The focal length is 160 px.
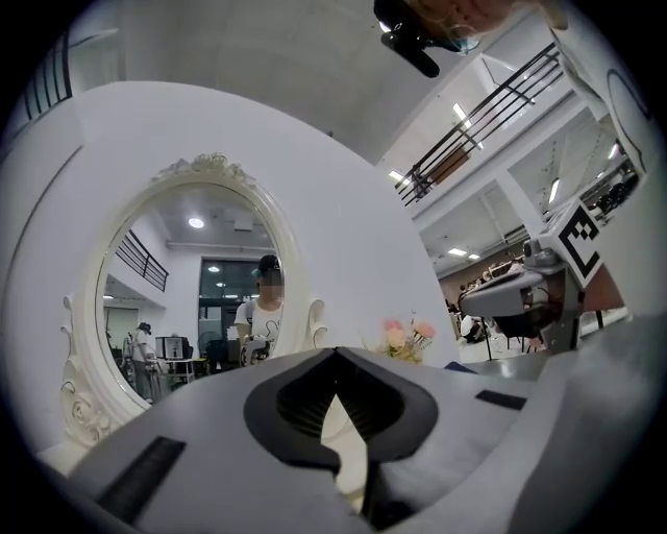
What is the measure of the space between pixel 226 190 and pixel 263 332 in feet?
1.337

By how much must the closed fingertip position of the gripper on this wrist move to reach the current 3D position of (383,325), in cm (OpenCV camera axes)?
(9.7, 7.3, 20.6)

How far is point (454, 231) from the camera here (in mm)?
3174

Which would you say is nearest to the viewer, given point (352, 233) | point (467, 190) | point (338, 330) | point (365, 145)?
point (338, 330)

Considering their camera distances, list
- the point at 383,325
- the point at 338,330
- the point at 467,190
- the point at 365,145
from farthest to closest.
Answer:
the point at 365,145 > the point at 467,190 > the point at 338,330 > the point at 383,325

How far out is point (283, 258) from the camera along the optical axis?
365mm

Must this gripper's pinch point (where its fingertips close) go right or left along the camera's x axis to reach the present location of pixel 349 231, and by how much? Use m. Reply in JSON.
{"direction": "right", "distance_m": 0.051}

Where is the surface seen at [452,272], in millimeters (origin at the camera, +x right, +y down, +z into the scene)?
(4775, 241, 5437)

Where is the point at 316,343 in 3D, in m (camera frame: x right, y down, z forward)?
(-0.038, 0.167, 0.320)

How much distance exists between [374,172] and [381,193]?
269mm

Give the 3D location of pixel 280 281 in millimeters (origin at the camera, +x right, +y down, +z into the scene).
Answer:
(-121, 33, 348)

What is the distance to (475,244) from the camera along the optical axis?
4.223 meters

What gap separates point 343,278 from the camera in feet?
1.535

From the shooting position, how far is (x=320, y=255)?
1.516ft

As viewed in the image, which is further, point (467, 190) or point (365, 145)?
point (365, 145)

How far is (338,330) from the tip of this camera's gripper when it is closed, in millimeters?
300

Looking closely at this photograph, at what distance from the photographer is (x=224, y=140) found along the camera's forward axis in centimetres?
45.6

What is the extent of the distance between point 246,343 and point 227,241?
25.4cm

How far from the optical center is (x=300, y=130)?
78.2 cm

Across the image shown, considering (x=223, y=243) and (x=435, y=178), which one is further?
(x=435, y=178)

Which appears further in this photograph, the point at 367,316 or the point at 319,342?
the point at 367,316

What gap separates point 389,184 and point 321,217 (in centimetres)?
83.7

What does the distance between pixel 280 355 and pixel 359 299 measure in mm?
272

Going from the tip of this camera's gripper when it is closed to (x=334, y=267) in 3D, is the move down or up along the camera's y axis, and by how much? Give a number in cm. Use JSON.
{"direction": "up", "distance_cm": 5.1}

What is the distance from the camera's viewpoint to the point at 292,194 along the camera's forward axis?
0.507 meters

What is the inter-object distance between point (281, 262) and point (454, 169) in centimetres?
345.1

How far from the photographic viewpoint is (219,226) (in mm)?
359
